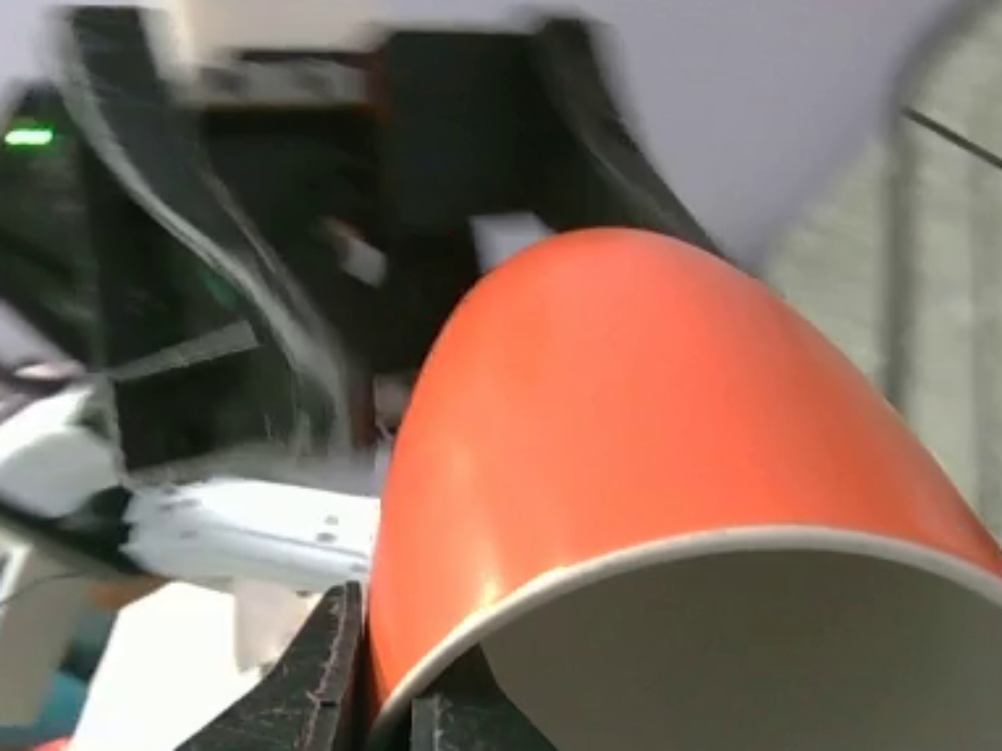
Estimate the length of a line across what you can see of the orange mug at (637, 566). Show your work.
Actual size ~ 6.6 cm
Edge pixels: (369, 617), (965, 505)
Size in the image = sqrt((965 - 369)**2 + (617 - 505)**2) = 606 px
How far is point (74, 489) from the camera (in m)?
0.510
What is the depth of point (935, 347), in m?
0.490
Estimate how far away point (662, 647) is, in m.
0.168
